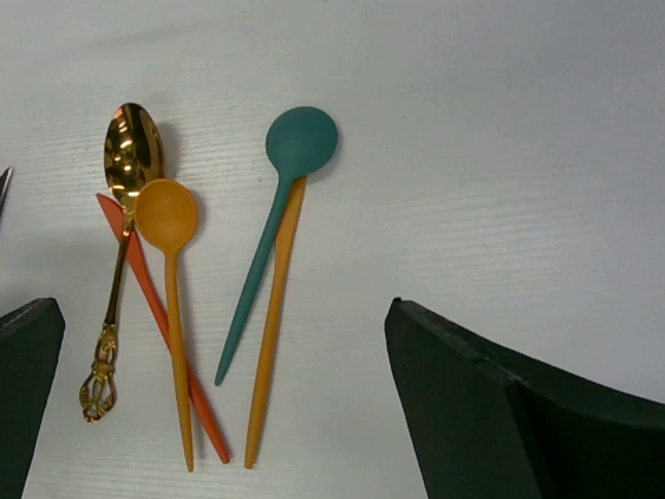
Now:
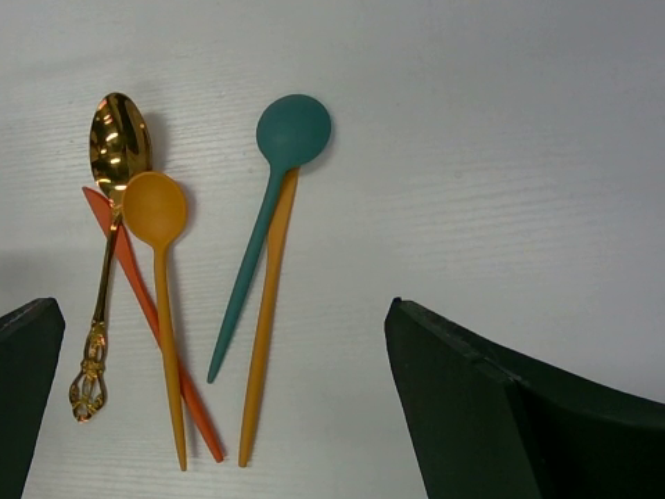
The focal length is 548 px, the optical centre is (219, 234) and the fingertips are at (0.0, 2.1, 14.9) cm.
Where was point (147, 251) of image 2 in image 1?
[158, 256]
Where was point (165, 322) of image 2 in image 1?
[174, 325]
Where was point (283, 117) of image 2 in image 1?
[291, 128]
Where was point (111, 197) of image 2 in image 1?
[124, 203]
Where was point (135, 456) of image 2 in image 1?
[142, 457]
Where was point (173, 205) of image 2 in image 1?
[184, 212]
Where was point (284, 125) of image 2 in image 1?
[292, 136]
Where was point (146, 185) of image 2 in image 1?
[158, 191]
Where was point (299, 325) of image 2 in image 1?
[305, 329]
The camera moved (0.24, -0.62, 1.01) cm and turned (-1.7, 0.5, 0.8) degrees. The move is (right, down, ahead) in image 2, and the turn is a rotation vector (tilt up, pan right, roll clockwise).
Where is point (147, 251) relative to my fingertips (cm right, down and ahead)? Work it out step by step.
Same point in image 1: (158, 256)
Lens distortion: small
Corrected for the turn = (158, 256) rotated by (1.7, -0.5, -0.8) degrees = (153, 241)
Parallax in y = 241 - 251 = -10 px
Pixels from centre = 241 - 234 = 7 px
Depth = (focal length * move down - pixels from centre * move ahead) / parallax = (548 * (-0.62) - 7 * 1.01) / (-10) = (-339.76 - 7.07) / (-10) = -346.83 / (-10) = 34.7 cm
Right of the camera = (x - centre x) * depth / focal length = (147 - 219) * 34.7 / 548 = -4.6 cm
Down from the camera = (y - centre y) * depth / focal length = (251 - 234) * 34.7 / 548 = 1.1 cm
Offset = (right, down, depth) - fingertips = (-4.6, 1.1, 34.7) - (0.0, 2.1, 14.9) = (-4.6, -1.0, 19.8) cm
Between the fingers? no
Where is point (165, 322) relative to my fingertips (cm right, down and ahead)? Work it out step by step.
Same point in image 1: (174, 325)
Lens distortion: small
Corrected for the turn = (174, 325) rotated by (1.7, -0.5, -0.8) degrees = (171, 309)
Parallax in y = 309 - 322 = -13 px
Pixels from centre = 309 - 234 = 75 px
Depth = (focal length * move down - pixels from centre * move ahead) / parallax = (548 * (-0.62) - 75 * 1.01) / (-13) = (-339.76 - 75.75) / (-13) = -415.51 / (-13) = 32.0 cm
Right of the camera = (x - centre x) * depth / focal length = (165 - 219) * 32.0 / 548 = -3.2 cm
Down from the camera = (y - centre y) * depth / focal length = (322 - 234) * 32.0 / 548 = 5.1 cm
Offset = (right, down, depth) - fingertips = (-3.2, 5.1, 32.0) - (0.0, 2.1, 14.9) = (-3.2, 3.0, 17.1) cm
Between the fingers? no
